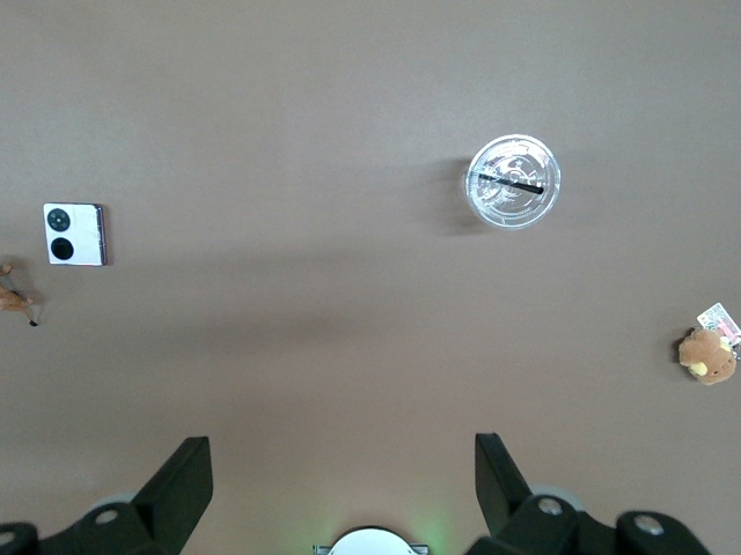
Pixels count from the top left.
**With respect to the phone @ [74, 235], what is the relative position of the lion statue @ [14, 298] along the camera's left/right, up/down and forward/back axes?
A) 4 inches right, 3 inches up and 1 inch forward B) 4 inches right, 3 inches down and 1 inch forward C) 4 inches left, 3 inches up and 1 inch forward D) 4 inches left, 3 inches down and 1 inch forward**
D

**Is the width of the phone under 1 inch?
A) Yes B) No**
B

